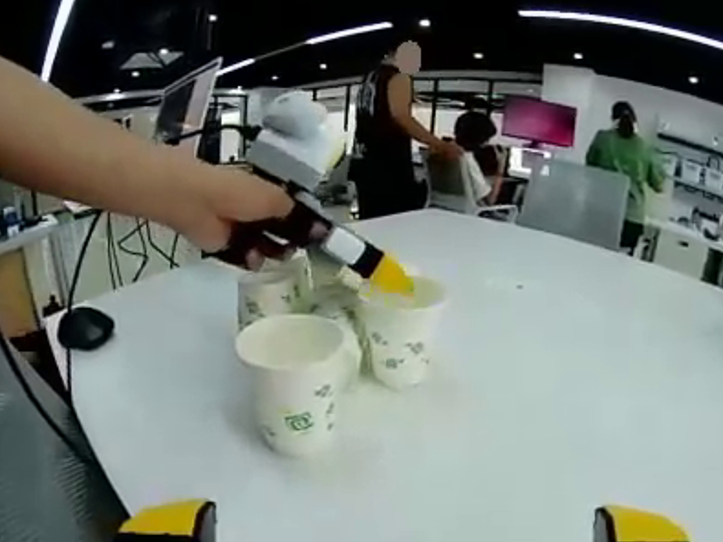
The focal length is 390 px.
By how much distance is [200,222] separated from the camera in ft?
0.83

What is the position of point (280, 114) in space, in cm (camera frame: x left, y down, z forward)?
(6.2, -11.8, 26.9)

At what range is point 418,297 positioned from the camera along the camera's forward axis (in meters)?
0.34

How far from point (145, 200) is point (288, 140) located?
0.369ft

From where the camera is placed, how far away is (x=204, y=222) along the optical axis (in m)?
0.25

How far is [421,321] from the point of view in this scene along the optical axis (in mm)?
337

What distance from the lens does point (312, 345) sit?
0.30m

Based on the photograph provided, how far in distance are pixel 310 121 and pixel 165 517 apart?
0.26 m

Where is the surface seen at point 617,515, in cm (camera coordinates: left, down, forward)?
(-6.8, 6.6, 7.1)

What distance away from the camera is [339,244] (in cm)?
28.7

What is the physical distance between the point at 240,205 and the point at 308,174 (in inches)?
2.14

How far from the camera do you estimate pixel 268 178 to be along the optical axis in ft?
0.91

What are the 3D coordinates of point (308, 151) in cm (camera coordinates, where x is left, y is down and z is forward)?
(4.0, -8.9, 27.5)

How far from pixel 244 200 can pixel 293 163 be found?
4.6cm

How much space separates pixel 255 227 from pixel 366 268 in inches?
3.64

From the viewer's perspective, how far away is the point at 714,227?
1.86m

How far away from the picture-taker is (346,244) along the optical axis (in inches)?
11.37

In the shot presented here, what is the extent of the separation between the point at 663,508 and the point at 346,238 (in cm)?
33.7
